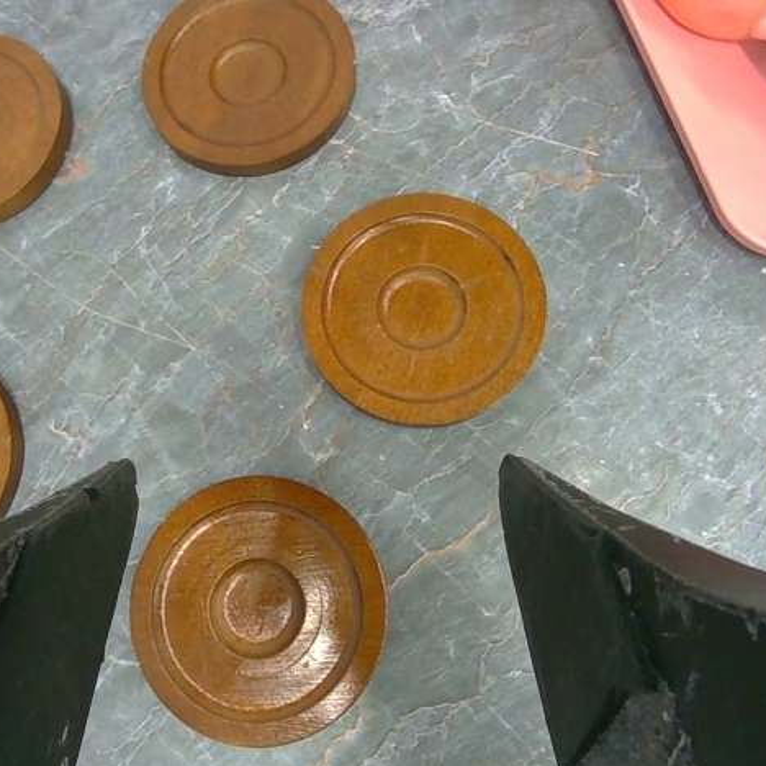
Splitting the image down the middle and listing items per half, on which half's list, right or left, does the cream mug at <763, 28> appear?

right

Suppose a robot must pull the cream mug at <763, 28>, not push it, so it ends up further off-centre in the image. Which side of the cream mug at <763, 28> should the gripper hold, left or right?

right

